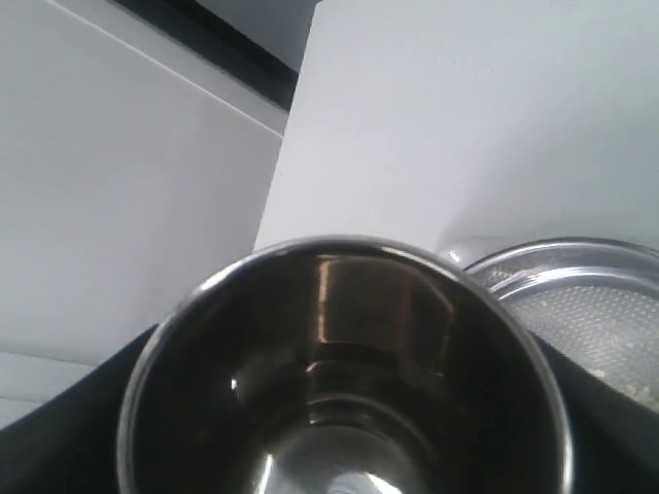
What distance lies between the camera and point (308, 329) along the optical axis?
0.11 metres

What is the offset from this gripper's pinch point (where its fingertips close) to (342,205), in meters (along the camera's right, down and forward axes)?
(0.012, -0.050, 0.362)

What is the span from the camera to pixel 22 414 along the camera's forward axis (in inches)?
30.78

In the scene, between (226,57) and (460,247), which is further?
(226,57)

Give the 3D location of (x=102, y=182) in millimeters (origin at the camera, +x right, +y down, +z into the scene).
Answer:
(-387, -71, 878)

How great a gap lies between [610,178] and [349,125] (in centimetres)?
26.2

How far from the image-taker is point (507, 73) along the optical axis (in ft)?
1.30

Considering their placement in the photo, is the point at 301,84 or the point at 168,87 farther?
the point at 168,87

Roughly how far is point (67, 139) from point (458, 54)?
671mm

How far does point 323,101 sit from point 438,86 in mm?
156

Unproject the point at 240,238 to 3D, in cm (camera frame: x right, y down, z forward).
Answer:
(-18.6, 3.0, 108.1)

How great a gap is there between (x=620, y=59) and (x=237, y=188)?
32.88 inches

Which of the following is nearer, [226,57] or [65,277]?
[65,277]

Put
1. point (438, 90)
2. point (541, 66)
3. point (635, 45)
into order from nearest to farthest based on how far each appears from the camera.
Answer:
point (635, 45) < point (541, 66) < point (438, 90)

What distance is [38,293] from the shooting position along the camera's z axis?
2.636ft

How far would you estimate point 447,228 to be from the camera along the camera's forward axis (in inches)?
15.20

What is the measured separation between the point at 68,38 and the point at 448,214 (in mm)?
751

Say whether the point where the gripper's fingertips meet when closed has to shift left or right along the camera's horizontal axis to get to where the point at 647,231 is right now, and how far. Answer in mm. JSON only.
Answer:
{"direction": "right", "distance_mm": 180}

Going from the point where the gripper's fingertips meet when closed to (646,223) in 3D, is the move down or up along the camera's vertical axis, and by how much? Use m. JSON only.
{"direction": "up", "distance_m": 0.032}

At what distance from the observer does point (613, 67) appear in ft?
1.11

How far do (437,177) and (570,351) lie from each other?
0.17 m

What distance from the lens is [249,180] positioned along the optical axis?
43.38 inches

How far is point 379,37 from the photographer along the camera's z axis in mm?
530

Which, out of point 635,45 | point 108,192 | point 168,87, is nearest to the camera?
point 635,45

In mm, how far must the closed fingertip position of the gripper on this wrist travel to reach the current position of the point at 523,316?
231

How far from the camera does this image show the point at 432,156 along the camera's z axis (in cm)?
42.3

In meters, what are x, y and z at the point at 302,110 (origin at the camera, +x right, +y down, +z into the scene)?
(-0.030, -0.132, 0.587)
